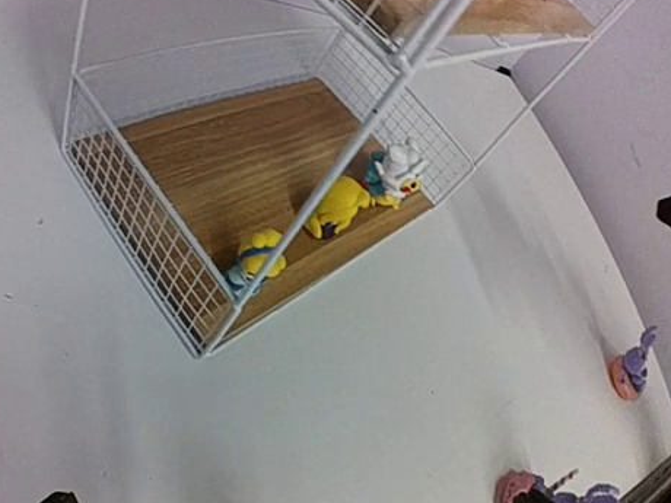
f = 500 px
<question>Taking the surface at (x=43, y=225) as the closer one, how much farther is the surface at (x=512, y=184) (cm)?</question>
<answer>34.0 centimeters</answer>
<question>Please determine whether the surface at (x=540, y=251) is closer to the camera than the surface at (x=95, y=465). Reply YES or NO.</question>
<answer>NO</answer>
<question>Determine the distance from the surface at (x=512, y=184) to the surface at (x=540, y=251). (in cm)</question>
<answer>10.6 centimeters</answer>
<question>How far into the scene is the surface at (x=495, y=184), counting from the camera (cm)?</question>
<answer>61.9 centimeters</answer>
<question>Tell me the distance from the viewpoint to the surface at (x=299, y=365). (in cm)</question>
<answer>34.8 centimeters</answer>
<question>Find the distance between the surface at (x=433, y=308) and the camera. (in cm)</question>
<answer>44.4 centimeters</answer>
